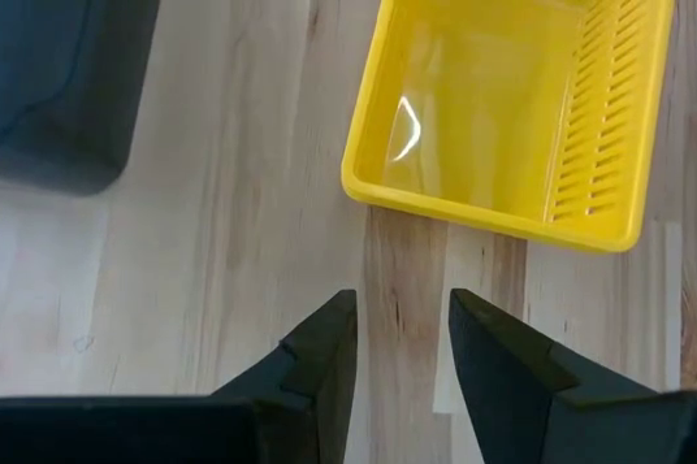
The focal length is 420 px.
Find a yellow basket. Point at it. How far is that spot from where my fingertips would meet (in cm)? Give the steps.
Where the fingertips would meet: at (408, 311), depth ≈ 11.0 cm
Yellow basket: at (510, 117), depth ≈ 23.1 cm
Ahead = object depth − fingertip depth = 23.1 − 11.0 = 12.1 cm
Right of the fingertips ≈ 6.7 cm
Down from the fingertips ≈ -8.5 cm
Straight-line distance = √(ahead² + right² + down²) = √(12.1² + 6.7² + (-8.5)²) = 16.2 cm
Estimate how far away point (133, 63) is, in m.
0.214
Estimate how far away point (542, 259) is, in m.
0.226
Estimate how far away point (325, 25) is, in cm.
23.4
